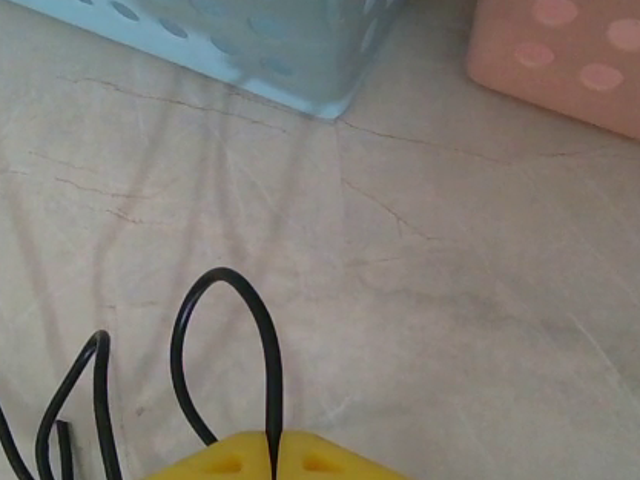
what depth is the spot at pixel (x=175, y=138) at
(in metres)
0.163 m.
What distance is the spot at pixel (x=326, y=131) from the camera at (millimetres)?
161 mm.
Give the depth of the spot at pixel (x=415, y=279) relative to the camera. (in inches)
5.8 in.
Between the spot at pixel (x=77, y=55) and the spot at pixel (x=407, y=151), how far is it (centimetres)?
10.1 cm.
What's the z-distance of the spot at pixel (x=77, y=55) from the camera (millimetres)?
173 mm.
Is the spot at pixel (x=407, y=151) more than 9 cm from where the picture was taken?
Yes.
